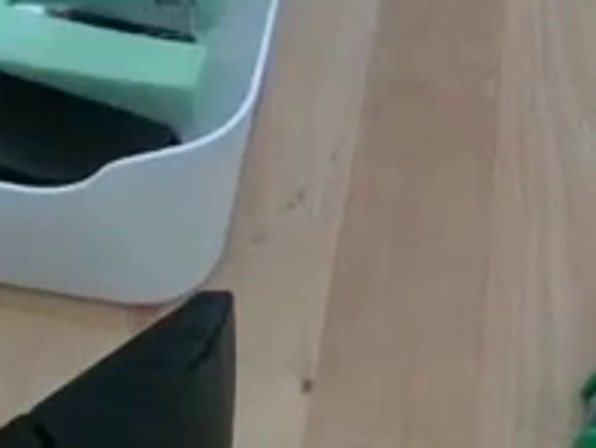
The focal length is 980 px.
**Depth reading at point 352,68 in centimeters? Roughly is fine. Don't use digits.**
Thirty-four centimetres

**How far away from the viewer does point 176,246 sit in centimeters? Roughly is fine. Don't use digits.**
Twenty-six centimetres

**So how far is point 83,276 from point 176,246 in centimeters? Roughly is fine. Don't use digits.**
Three centimetres

